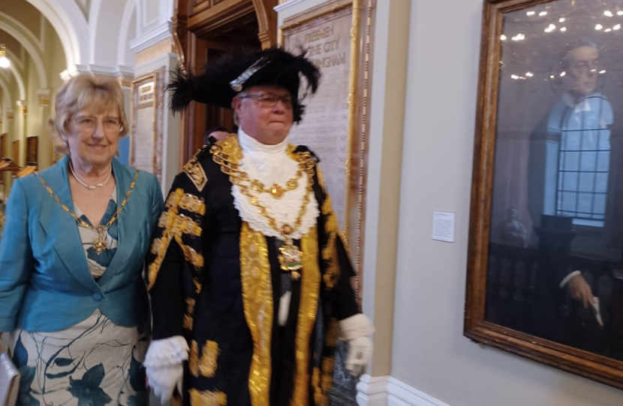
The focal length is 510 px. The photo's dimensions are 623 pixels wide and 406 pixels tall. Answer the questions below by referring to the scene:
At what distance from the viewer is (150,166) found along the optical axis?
18.1ft

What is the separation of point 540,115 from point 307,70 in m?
0.95

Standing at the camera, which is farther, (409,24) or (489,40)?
(409,24)

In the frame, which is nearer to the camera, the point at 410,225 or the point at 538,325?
the point at 538,325

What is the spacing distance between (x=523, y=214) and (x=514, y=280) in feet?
0.88

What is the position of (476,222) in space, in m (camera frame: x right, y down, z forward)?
(0.70, 0.08, 2.19)

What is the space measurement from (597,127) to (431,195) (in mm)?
819

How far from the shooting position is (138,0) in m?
5.84

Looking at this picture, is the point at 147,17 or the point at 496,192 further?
the point at 147,17

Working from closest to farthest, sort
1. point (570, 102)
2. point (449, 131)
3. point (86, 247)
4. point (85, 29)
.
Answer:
point (86, 247)
point (570, 102)
point (449, 131)
point (85, 29)

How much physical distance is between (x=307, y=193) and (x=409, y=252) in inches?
41.0

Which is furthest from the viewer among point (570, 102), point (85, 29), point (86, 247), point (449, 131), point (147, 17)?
point (85, 29)

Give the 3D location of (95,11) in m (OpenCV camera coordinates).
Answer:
(-3.25, -2.87, 7.72)

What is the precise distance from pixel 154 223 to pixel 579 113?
5.06ft

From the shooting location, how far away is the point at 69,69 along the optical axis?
830 centimetres

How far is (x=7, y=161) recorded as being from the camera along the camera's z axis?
4281 millimetres

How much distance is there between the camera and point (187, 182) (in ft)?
5.24

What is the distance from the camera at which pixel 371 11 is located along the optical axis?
2662 mm

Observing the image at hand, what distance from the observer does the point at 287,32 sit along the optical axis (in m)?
3.27

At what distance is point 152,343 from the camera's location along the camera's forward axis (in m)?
1.50

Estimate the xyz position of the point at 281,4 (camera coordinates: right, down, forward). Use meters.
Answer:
(-0.19, -1.26, 3.28)

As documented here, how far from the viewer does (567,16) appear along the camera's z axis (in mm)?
1884

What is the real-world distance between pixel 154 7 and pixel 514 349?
507cm
